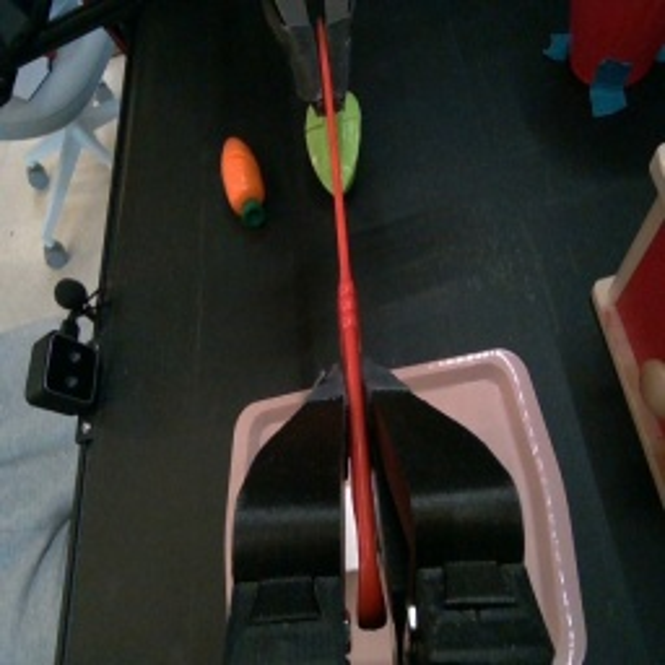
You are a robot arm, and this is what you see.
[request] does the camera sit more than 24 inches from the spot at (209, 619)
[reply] no
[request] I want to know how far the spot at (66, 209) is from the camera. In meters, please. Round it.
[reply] 1.29 meters
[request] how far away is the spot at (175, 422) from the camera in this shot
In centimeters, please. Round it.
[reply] 34 centimeters
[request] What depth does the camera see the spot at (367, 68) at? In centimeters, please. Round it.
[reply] 42 centimeters
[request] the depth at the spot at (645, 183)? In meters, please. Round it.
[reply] 0.31 meters
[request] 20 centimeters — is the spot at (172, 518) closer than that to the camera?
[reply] no
